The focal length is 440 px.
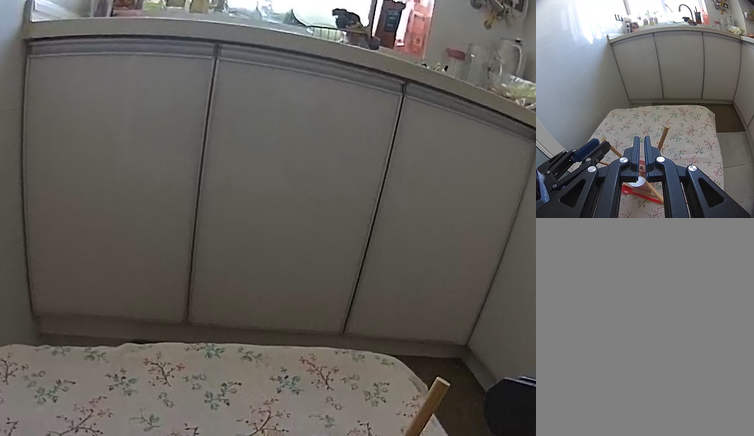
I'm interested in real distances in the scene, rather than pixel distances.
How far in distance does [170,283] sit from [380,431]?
66.0 cm

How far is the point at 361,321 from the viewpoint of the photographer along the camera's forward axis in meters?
1.10

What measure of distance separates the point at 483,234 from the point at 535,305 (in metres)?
0.23

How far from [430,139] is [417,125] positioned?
1.96 inches

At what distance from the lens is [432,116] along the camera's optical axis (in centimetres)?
94.9

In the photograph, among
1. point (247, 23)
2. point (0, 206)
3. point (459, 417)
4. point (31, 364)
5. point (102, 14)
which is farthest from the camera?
point (247, 23)

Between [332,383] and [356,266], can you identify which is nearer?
[332,383]

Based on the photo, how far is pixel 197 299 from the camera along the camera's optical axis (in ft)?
3.35

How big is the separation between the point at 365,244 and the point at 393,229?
0.08 metres

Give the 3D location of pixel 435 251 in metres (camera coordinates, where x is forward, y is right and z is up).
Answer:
(1.058, 0.425, -0.070)

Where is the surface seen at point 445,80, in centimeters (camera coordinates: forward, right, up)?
(90.9, 39.2, 33.3)

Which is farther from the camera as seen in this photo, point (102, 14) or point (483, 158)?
point (102, 14)

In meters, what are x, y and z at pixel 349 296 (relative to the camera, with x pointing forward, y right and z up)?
(1.070, 0.205, -0.190)

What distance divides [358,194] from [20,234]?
0.78 metres

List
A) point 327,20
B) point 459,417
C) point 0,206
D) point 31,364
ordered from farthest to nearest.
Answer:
point 327,20 → point 459,417 → point 0,206 → point 31,364

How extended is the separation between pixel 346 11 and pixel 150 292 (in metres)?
0.99

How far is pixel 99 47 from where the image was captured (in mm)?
816

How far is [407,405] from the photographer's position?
0.51 metres

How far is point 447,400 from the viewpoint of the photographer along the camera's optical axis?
1.03 metres

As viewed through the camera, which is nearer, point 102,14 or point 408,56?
point 102,14

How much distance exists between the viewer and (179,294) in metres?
1.01

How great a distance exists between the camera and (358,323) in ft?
3.62

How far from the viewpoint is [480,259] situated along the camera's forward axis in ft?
3.55
